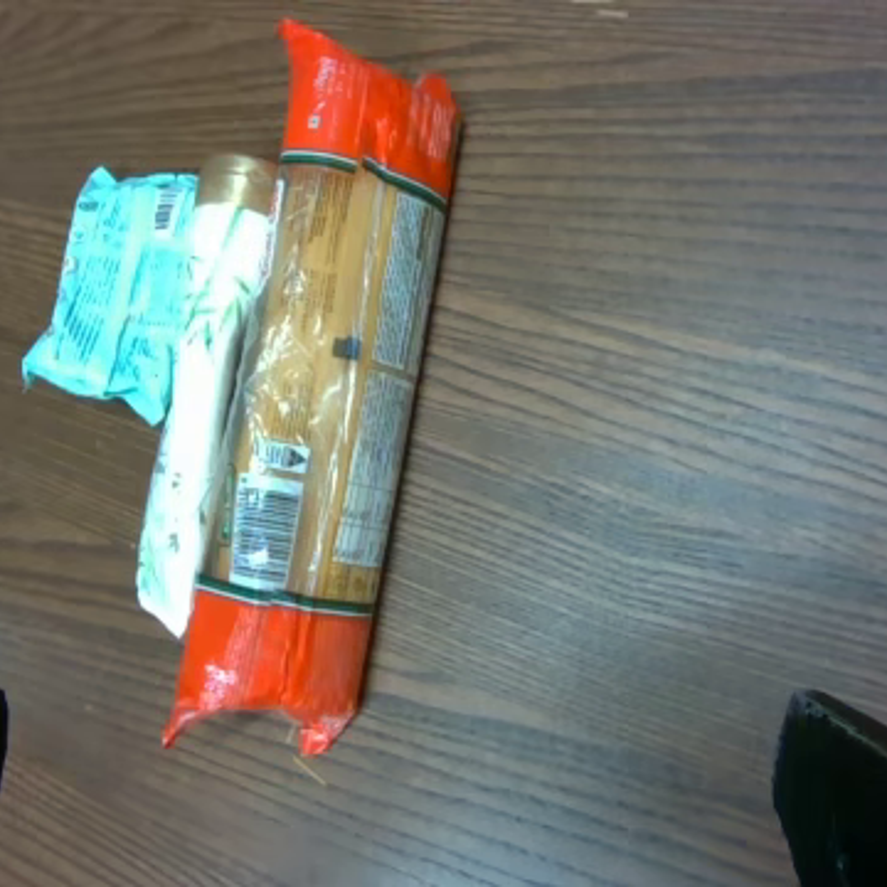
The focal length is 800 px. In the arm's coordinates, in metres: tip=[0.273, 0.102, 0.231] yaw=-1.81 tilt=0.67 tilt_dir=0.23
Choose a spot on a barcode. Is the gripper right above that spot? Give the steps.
Barcode: pixel (269, 501)
Spot straight below the gripper: (590, 616)
Offset right in the image ~ -0.117 m
Offset up in the image ~ 0.045 m
Image right, in the arm's axes = (cos(yaw), sin(yaw)) = (cos(-1.81), sin(-1.81)) = (-0.237, -0.972)
Image up, in the arm's axes = (-sin(yaw), cos(yaw)) = (0.972, -0.237)
Move = offset right * image right + offset up * image up = -0.117 * (-0.237, -0.972) + 0.045 * (0.972, -0.237) = (0.071, 0.103) m
Goal = tip + move = (0.273, 0.102) + (0.071, 0.103) = (0.344, 0.205) m
Distance to move = sqrt(0.071**2 + 0.103**2) = 0.125 m
Lined up (within 0.02 m)? 0.125 >= 0.02, so no
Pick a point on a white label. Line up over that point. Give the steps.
White label: pixel (388, 392)
Spot straight below the gripper: (590, 616)
Offset right in the image ~ -0.078 m
Offset up in the image ~ 0.093 m
Image right, in the arm's axes = (cos(yaw), sin(yaw)) = (cos(-1.81), sin(-1.81)) = (-0.237, -0.972)
Image up, in the arm's axes = (-sin(yaw), cos(yaw)) = (0.972, -0.237)
Move = offset right * image right + offset up * image up = -0.078 * (-0.237, -0.972) + 0.093 * (0.972, -0.237) = (0.109, 0.054) m
Goal = tip + move = (0.273, 0.102) + (0.109, 0.054) = (0.382, 0.156) m
Distance to move = sqrt(0.109**2 + 0.054**2) = 0.122 m
Already lined up (within 0.02 m)? 0.122 >= 0.02, so no
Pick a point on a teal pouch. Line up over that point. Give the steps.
Teal pouch: pixel (104, 353)
Spot straight below the gripper: (590, 616)
Offset right in the image ~ -0.224 m
Offset up in the image ~ 0.122 m
Image right, in the arm's axes = (cos(yaw), sin(yaw)) = (cos(-1.81), sin(-1.81)) = (-0.237, -0.972)
Image up, in the arm's axes = (-sin(yaw), cos(yaw)) = (0.972, -0.237)
Move = offset right * image right + offset up * image up = -0.224 * (-0.237, -0.972) + 0.122 * (0.972, -0.237) = (0.172, 0.189) m
Goal = tip + move = (0.273, 0.102) + (0.172, 0.189) = (0.445, 0.291) m
Distance to move = sqrt(0.172**2 + 0.189**2) = 0.256 m
Already lined up (within 0.02 m)? 0.256 >= 0.02, so no
